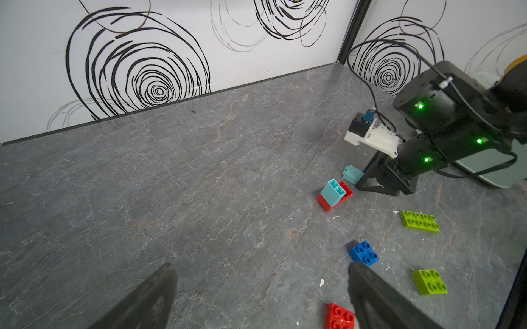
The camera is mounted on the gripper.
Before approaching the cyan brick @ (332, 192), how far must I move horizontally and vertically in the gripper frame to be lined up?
It's 4.9 inches to the right and 3.9 inches down in the gripper's frame.
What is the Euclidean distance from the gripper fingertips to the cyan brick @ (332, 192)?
The gap is 10.3 inches.
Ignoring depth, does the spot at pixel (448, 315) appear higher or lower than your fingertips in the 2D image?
The spot at pixel (448, 315) is lower in the 2D image.
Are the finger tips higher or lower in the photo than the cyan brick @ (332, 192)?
The finger tips are lower in the photo.
